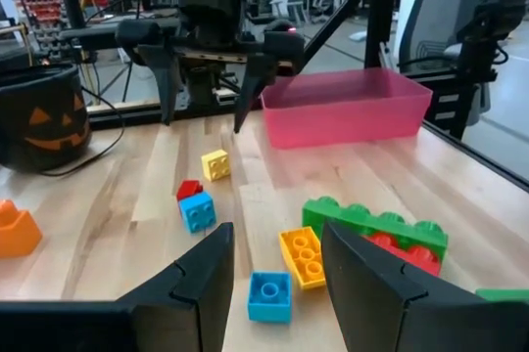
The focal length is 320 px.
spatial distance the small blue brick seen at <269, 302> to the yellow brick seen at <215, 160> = 22.8 centimetres
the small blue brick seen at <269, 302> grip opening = 3.2 centimetres
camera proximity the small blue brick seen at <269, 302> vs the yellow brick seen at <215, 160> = the small blue brick
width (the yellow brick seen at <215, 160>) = 3.5 centimetres
